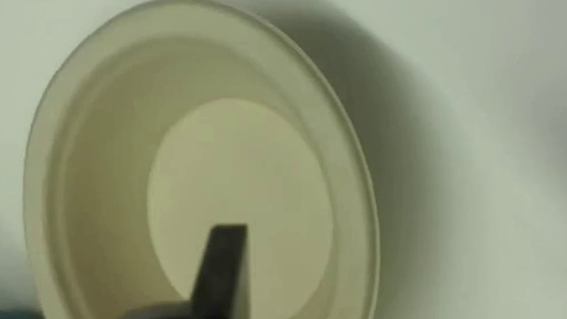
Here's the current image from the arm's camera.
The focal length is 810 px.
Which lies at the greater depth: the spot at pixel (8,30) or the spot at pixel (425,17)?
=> the spot at pixel (8,30)
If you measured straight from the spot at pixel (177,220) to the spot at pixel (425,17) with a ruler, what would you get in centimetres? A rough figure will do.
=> about 13 centimeters
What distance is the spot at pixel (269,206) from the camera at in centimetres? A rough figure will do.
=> about 30 centimeters
